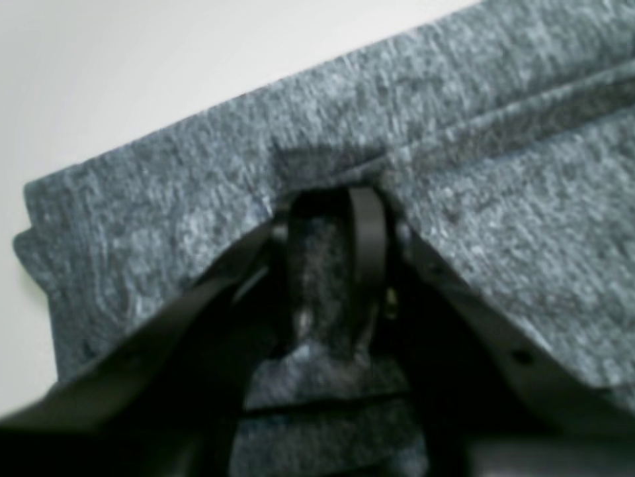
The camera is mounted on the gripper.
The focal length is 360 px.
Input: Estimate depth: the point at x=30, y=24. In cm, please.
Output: Estimated at 14.0 cm.
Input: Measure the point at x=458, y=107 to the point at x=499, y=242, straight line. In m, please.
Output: Around 0.045 m, point to point.
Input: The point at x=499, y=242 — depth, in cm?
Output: 11.0 cm from the camera.
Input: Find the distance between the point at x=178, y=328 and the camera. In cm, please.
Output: 6.9 cm or so.
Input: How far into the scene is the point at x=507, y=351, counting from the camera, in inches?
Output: About 2.4 in from the camera.
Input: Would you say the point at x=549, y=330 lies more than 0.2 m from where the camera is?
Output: no
